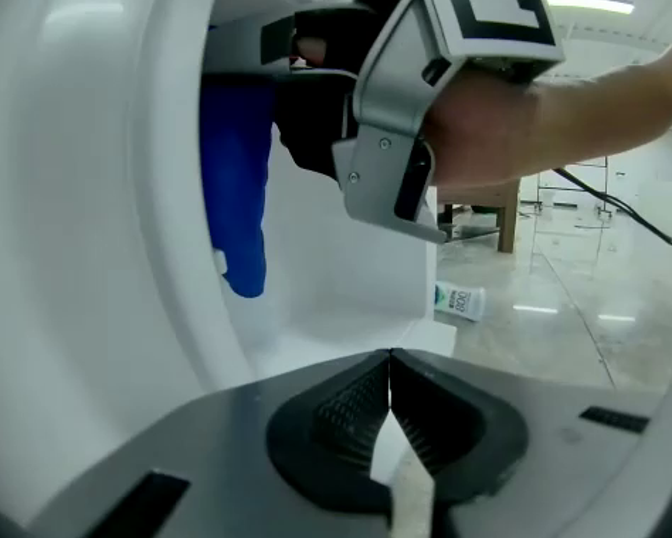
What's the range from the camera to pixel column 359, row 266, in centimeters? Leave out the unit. 31.5
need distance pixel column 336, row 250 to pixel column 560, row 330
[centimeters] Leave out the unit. 44.9
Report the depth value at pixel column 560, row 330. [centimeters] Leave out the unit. 26.6
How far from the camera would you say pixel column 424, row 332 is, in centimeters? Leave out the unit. 27.8
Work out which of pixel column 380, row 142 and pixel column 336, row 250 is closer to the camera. pixel column 380, row 142
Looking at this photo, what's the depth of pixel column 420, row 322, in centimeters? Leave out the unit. 27.9
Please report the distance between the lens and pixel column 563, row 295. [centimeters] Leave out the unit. 35.5
